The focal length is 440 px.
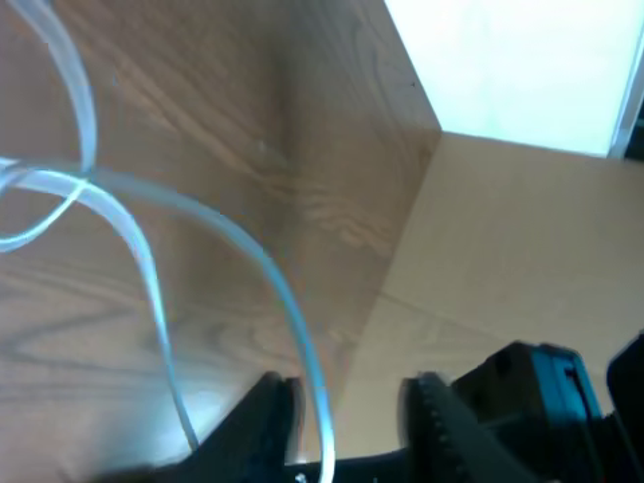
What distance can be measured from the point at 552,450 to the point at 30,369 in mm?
420

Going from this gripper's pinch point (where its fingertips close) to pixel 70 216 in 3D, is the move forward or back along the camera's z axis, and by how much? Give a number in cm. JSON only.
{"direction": "forward", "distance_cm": 28.4}

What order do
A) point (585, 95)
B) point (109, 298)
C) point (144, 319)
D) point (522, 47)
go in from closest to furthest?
point (109, 298), point (144, 319), point (522, 47), point (585, 95)

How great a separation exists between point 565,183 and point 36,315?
0.844 m

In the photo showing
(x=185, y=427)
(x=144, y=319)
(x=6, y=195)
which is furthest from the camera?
(x=185, y=427)

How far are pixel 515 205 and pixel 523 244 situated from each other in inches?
3.41

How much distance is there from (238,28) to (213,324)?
34.5 cm

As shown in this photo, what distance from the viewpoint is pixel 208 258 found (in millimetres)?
522

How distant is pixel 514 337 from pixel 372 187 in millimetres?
370

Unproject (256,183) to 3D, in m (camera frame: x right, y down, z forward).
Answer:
(-0.080, -0.073, 0.550)

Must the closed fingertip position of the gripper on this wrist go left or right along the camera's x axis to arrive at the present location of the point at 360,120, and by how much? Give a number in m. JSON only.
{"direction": "right", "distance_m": 0.057}

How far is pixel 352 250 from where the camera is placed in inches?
31.78

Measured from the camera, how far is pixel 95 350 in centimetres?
43.6

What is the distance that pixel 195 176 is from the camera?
1.543 feet

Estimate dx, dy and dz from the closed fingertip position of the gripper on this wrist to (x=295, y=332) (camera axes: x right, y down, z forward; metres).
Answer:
(-0.048, 0.117, 0.639)

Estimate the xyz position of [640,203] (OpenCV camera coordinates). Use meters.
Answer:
(0.561, -0.068, 0.724)

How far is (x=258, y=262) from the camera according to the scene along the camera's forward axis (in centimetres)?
59.9

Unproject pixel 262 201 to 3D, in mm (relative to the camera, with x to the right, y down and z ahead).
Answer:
(-76, -51, 570)

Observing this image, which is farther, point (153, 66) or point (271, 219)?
point (271, 219)

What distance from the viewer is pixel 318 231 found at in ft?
2.298

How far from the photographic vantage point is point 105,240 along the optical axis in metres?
0.411

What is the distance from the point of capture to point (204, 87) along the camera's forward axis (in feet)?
1.466

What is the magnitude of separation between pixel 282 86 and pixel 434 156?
54.7cm

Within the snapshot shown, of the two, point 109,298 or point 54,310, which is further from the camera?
point 109,298

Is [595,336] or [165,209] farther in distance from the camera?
[595,336]

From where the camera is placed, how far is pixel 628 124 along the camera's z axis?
2.223 feet

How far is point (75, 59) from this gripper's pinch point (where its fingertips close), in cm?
36.1
